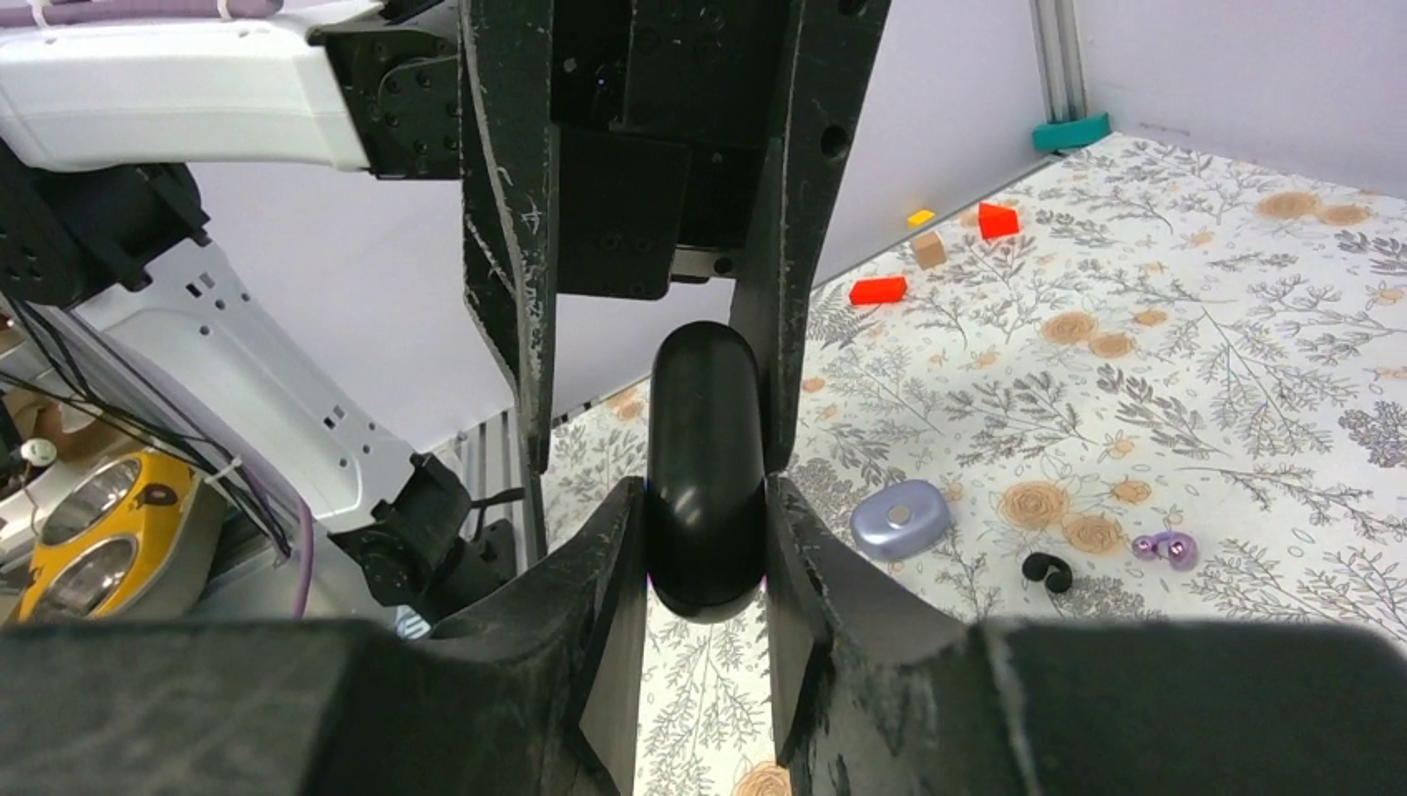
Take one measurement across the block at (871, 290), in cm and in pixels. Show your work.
Real size: about 5.2 cm
Edges: (849, 293), (904, 288)
Apparent size = sqrt((904 - 849)^2 + (293 - 288)^2) = 55 px
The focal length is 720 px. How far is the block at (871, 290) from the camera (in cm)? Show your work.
Depth = focal length * real size / apparent size = 720 * 5.2 / 55 = 68.1 cm
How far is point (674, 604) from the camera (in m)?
0.14
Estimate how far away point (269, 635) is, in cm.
3.3
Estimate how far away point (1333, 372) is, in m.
0.43
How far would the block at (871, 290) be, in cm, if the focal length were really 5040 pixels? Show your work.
Depth = focal length * real size / apparent size = 5040 * 5.2 / 55 = 476.5 cm
